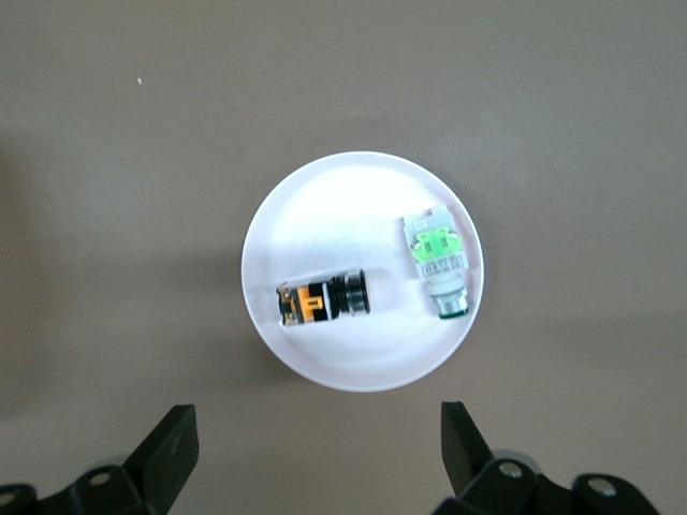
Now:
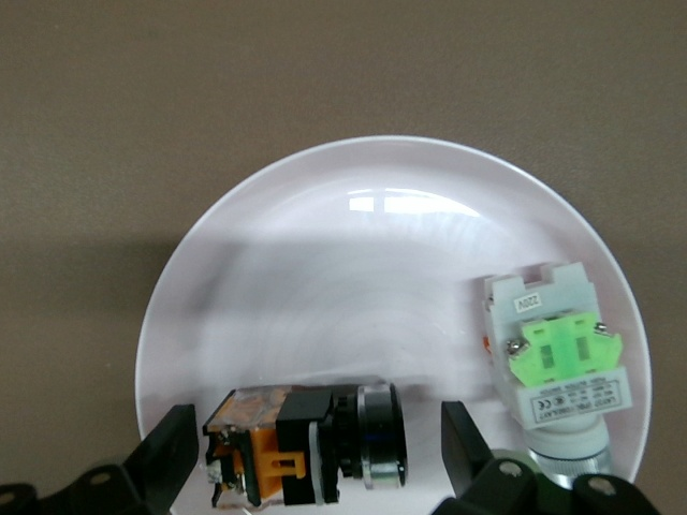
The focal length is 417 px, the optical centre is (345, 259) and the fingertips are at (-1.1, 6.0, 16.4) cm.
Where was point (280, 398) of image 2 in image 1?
[309, 279]
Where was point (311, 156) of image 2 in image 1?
[315, 164]
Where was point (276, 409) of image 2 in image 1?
[308, 281]
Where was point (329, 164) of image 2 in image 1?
[323, 168]
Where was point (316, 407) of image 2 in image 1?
[326, 278]
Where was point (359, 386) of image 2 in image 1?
[346, 272]
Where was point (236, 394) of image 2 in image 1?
[288, 281]
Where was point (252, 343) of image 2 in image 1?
[294, 259]
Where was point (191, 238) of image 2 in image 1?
[261, 210]
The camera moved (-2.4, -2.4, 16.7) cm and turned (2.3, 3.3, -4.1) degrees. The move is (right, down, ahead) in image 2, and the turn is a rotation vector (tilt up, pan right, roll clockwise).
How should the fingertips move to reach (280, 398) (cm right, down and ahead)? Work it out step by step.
In image 1: (309, 279)
Lens distortion: small
With the camera's turn undone = (309, 279) rotated by (-2.3, -3.3, 4.1) degrees = (283, 292)
Parallax in y = 292 − 398 = -106 px
Pixels from centre = 292 − 259 = 33 px
Depth = (focal length × move down − pixels from centre × move ahead) ÷ parallax = (417 × (-2.4) − 33 × 16.7) ÷ (-106) = (-1000.8 − 551.1) ÷ (-106) = -1551.9 ÷ (-106) = 14.6 cm
Right of the camera = (x − centre x) × depth ÷ focal length = (280 − 345) × 14.6 ÷ 417 = -2.3 cm
Down from the camera = (y − centre y) × depth ÷ focal length = (398 − 259) × 14.6 ÷ 417 = 4.9 cm
From the fingertips = (right, down, depth) − fingertips = (-2.3, 4.9, 14.6) − (-1.1, 6.0, 16.4) = (-1.2, -1.1, -1.8) cm
Would the fingertips close on that exact spot? maybe
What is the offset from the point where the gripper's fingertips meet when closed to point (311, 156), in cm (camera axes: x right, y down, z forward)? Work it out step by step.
In image 1: (315, 164)
Lens distortion: small, but the shift is too small to rely on once the turn is undone
Depth ≈ 14.5 cm
Right of the camera = (x − centre x) × depth ÷ focal length = (311 − 345) × 14.5 ÷ 417 = -1.2 cm
Down from the camera = (y − centre y) × depth ÷ focal length = (156 − 259) × 14.5 ÷ 417 = -3.6 cm
From the fingertips = (right, down, depth) − fingertips = (-1.2, -3.6, 14.5) − (-1.1, 6.0, 16.4) = (-0.1, -9.6, -1.9) cm
Would the fingertips close on that exact spot? no
